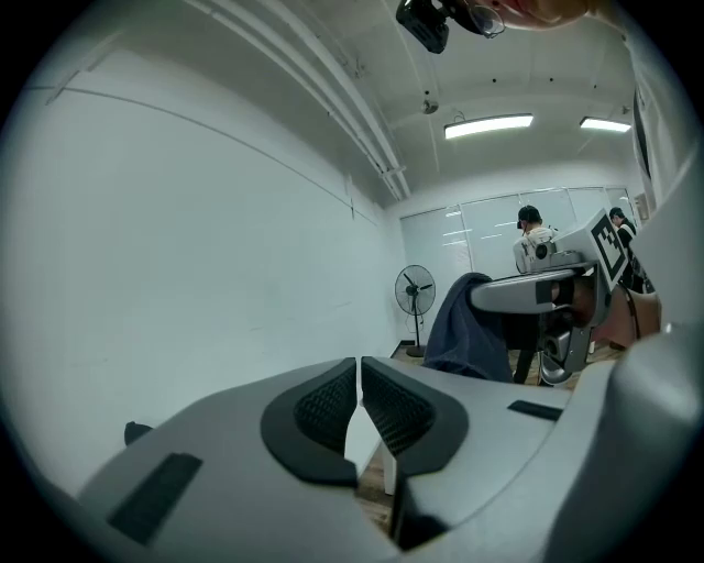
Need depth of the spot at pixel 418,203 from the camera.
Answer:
Approximately 8.9 feet
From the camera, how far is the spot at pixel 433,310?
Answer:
Approximately 8.7 feet
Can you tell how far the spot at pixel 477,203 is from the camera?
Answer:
Approximately 7.5 feet
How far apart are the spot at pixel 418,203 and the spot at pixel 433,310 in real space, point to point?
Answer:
Approximately 6.3 feet
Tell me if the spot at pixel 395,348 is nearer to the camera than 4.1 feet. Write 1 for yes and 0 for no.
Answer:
0
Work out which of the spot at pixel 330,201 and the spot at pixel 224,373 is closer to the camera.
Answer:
The spot at pixel 224,373
